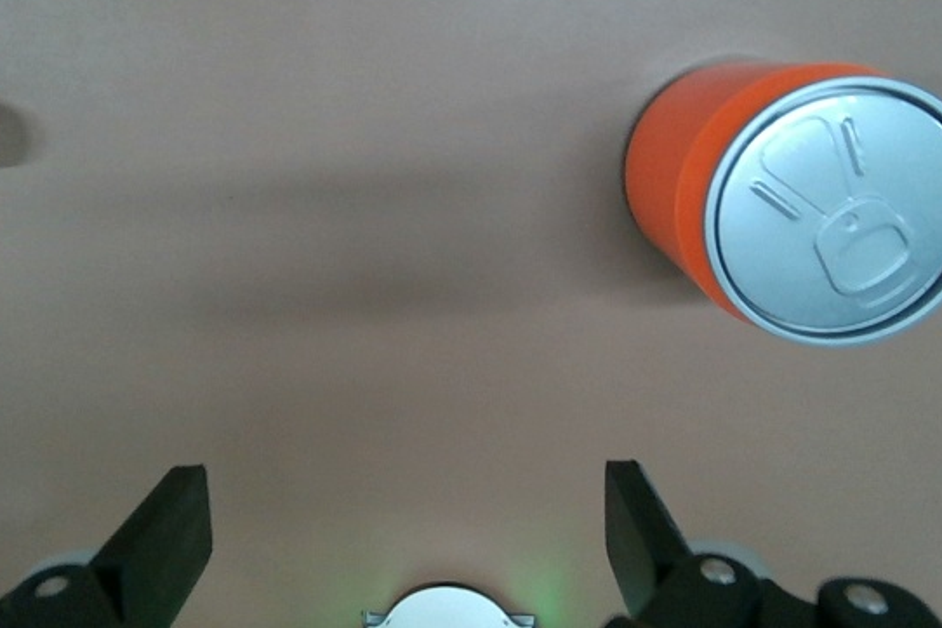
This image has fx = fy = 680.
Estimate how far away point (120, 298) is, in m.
0.657
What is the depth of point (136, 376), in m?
0.677
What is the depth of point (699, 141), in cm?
43.2
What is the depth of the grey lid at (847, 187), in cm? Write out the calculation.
True span ≈ 16.5 cm
Opposite edges: (847, 79), (847, 343)
Span in pixels = 343 - 79 = 264 px
Depth = focal length * true span / span in pixels = 680 * 16.5 / 264 = 42.5 cm
